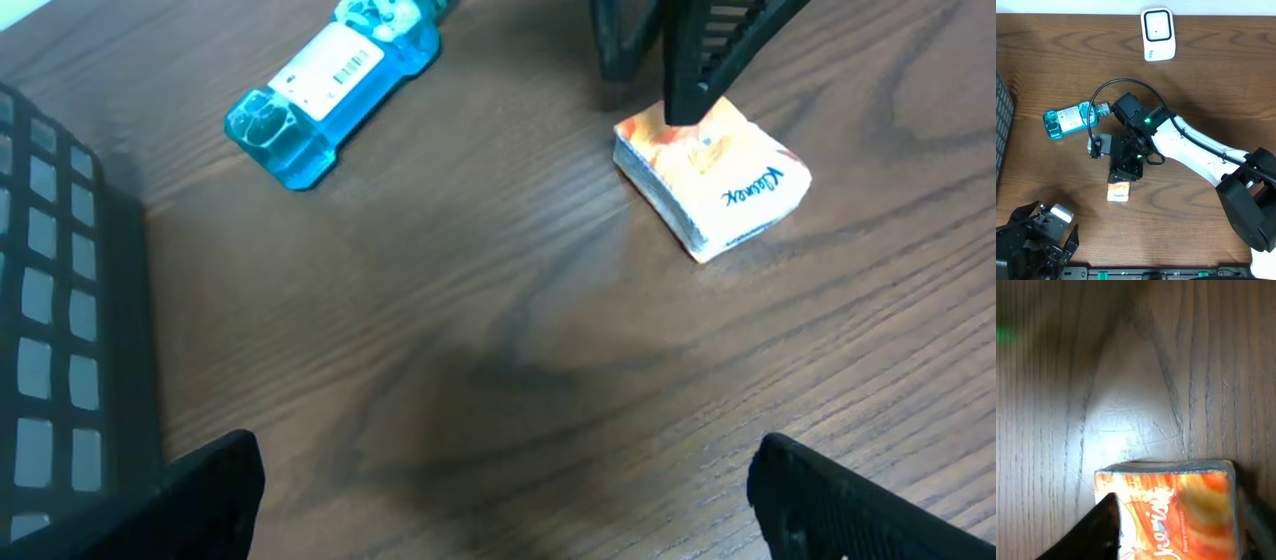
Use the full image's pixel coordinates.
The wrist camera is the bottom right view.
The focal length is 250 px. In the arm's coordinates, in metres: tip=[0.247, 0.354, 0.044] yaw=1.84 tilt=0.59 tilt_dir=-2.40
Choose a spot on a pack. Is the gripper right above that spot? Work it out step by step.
Pack: at (1172, 505)
Where the gripper would land: (1186, 497)
Gap right in the picture ≈ -0.007 m
Gap up in the picture ≈ -0.005 m
Picture right, in the arm's axes = (cos(yaw), sin(yaw)) = (cos(1.84), sin(1.84)) = (-0.266, 0.964)
Picture up, in the arm's axes = (-sin(yaw), cos(yaw)) = (-0.964, -0.266)
Move = gap right × picture right + gap up × picture up = -0.007 × (-0.266, 0.964) + (-0.005) × (-0.964, -0.266) = (0.007, -0.005) m
Goal = tip + move = (0.247, 0.354) + (0.007, -0.005) = (0.254, 0.349) m
Length of the move = √(0.007² + (-0.005)²) = 0.009 m
Lined up (within 0.02 m)? 0.009 < 0.02, so yes
